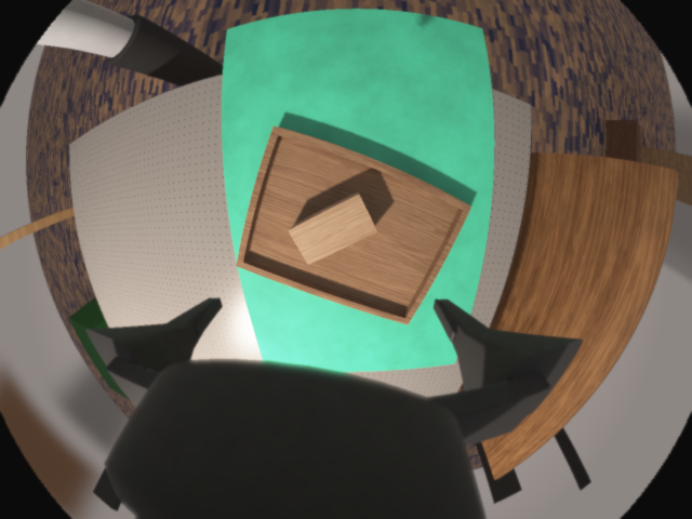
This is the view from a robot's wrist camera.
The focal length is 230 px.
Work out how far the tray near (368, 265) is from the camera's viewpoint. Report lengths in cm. Approximately 25.3 centimeters.
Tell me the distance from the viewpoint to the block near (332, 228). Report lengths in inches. Approximately 8.4 inches.
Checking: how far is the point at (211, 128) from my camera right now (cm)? Approximately 20.1 centimeters.
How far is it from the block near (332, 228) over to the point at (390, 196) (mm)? Approximately 68 millimeters.
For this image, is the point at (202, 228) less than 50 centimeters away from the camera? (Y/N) Y.
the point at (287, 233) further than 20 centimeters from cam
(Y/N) Y.
